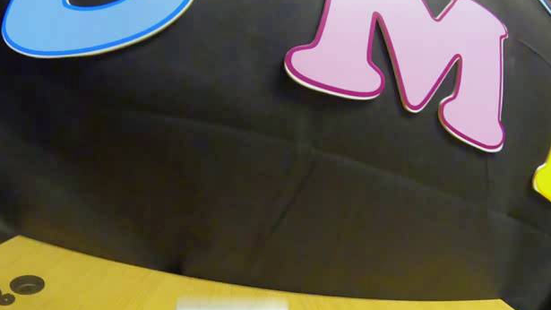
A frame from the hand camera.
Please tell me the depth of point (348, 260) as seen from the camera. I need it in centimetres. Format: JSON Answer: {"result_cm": 37.0}
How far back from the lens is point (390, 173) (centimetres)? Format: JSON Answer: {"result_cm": 34.3}
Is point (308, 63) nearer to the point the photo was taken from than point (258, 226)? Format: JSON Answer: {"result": true}
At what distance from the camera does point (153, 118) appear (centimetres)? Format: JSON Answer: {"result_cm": 30.7}
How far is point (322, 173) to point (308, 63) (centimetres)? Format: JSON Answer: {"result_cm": 14.5}
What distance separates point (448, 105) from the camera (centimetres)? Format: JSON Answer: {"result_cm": 32.6}
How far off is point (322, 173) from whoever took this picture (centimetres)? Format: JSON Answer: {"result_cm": 33.8}
